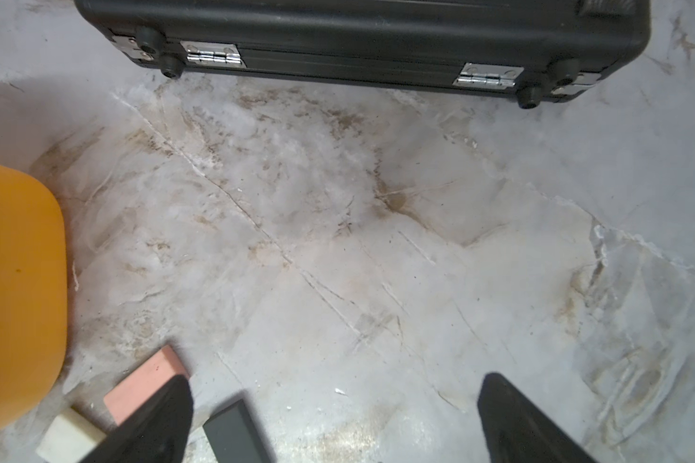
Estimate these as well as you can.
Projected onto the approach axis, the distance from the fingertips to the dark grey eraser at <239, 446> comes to 4.7 cm.
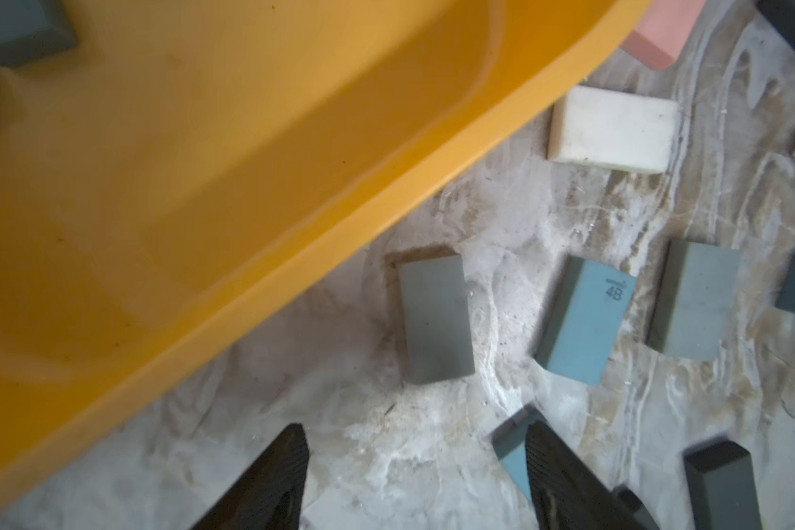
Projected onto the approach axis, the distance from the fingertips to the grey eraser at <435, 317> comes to 3.4 cm.
